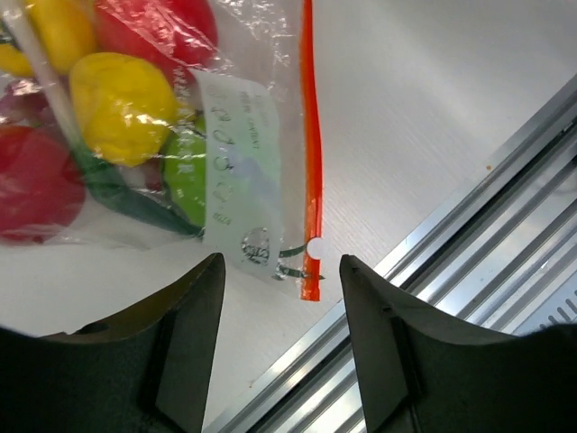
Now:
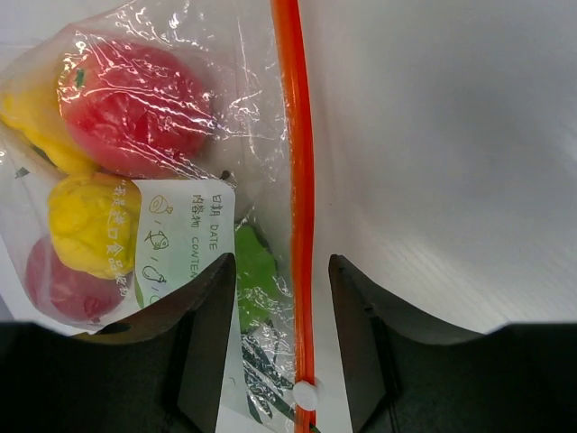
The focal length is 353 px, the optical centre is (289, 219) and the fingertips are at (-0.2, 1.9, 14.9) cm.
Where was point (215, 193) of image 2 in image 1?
[257, 93]
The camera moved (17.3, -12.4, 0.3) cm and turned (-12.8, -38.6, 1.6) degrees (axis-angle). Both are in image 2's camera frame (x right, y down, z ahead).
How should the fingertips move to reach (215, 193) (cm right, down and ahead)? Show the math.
Match in image 1: (257, 93)
Lens distortion: small
Corrected for the turn = (257, 93) rotated by (12.8, 38.6, -1.6) degrees = (531, -50)
Disparity in x = 531 − 215 = 316 px
Pixels from centre = 531 − 289 = 242 px
Depth = (focal length × move right − pixels from centre × move ahead) / disparity = (353 × 17.3 − 242 × 0.3) / 316 = (6106.9 − 72.6) / 316 = 6034.3 / 316 = 19.1 cm
Right of the camera = (x − centre x) × depth / focal length = (215 − 289) × 19.1 / 353 = -4.0 cm
Down from the camera = (y − centre y) × depth / focal length = (193 − 219) × 19.1 / 353 = -1.4 cm
From the fingertips = (right, down, depth) − fingertips = (-4.0, -1.4, 19.1) − (-0.2, 1.9, 14.9) = (-3.8, -3.3, 4.2) cm
Between the fingers? no
